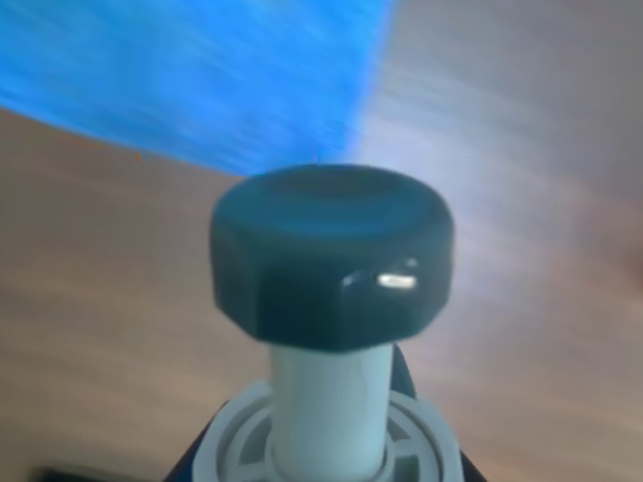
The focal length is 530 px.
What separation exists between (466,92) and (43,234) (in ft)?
0.967

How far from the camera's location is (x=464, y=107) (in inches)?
13.87

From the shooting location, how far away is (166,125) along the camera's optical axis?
338mm

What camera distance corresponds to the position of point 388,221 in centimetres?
6.5

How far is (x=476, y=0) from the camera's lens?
33.7 cm

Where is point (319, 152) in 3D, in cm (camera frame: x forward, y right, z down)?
(35.0, -0.1, -5.8)

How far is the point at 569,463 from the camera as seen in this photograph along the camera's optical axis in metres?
0.425

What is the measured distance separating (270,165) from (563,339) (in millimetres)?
250

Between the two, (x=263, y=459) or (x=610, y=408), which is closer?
(x=263, y=459)

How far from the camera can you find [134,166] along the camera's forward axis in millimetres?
343

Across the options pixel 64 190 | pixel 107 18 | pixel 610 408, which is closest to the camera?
pixel 107 18

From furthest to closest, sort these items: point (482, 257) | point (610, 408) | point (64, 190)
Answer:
1. point (610, 408)
2. point (482, 257)
3. point (64, 190)

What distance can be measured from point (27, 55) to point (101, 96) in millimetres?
50

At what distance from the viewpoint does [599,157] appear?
14.48 inches

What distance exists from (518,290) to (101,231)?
294mm

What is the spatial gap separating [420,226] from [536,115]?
332 mm

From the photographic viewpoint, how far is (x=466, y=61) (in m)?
0.345

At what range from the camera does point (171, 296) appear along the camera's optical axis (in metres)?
0.367

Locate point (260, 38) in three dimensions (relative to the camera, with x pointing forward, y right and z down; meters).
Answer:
(0.330, -0.038, -0.126)

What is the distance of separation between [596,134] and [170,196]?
289 millimetres

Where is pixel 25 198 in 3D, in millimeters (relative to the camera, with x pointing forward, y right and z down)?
(342, -194, -28)

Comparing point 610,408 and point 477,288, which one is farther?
point 610,408

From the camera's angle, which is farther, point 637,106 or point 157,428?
point 157,428
